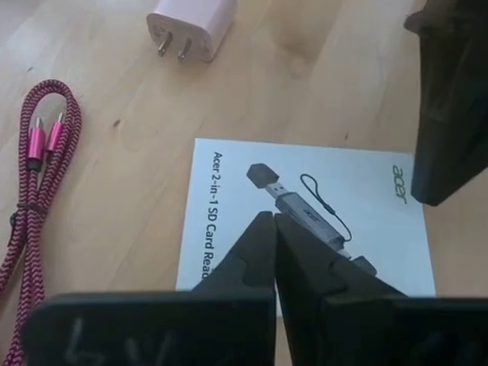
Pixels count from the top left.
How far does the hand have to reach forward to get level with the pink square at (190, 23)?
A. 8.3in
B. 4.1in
B.

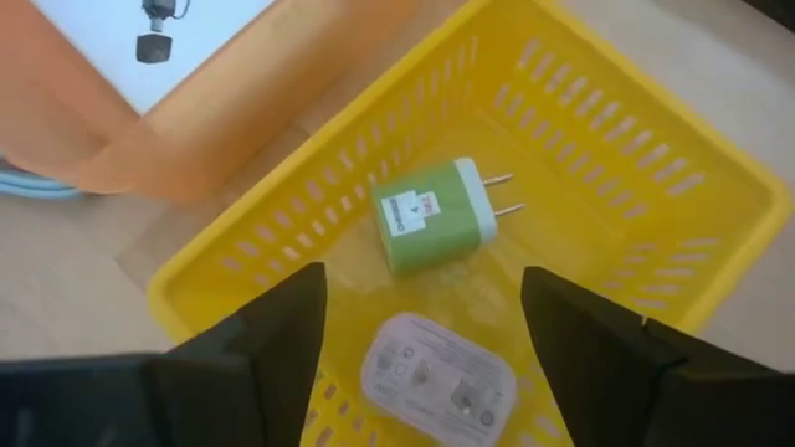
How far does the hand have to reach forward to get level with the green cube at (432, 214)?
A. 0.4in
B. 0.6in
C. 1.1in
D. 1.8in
D.

